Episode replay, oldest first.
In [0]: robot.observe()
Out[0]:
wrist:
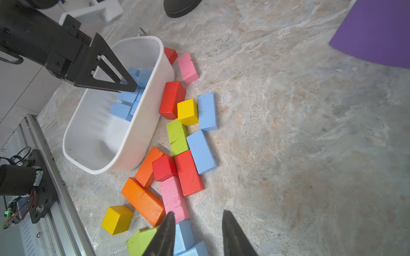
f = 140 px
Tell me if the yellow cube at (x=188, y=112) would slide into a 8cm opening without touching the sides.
yes
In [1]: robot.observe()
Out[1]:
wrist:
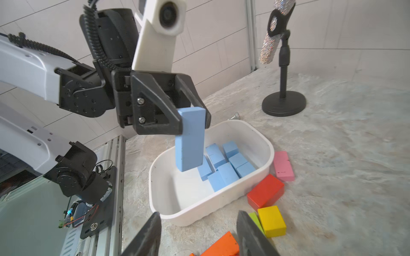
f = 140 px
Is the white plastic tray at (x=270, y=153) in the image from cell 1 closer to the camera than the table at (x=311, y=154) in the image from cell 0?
no
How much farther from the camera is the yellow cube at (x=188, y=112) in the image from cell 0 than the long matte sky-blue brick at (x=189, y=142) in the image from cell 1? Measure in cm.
8.6cm
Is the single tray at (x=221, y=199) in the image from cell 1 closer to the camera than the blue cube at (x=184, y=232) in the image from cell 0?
no
